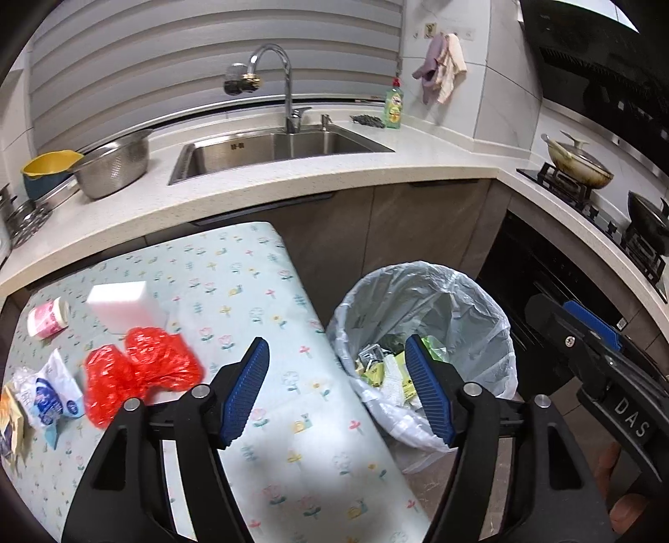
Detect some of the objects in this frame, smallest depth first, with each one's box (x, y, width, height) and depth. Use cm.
1. white sponge block: [86, 281, 81, 53], 21.9 cm
2. blue white plastic wrapper: [327, 261, 191, 212], 41.1 cm
3. chrome faucet: [223, 43, 89, 91], 49.6 cm
4. stainless steel sink: [169, 124, 224, 61], 75.0 cm
5. dish soap bottle: [384, 77, 19, 52], 86.0 cm

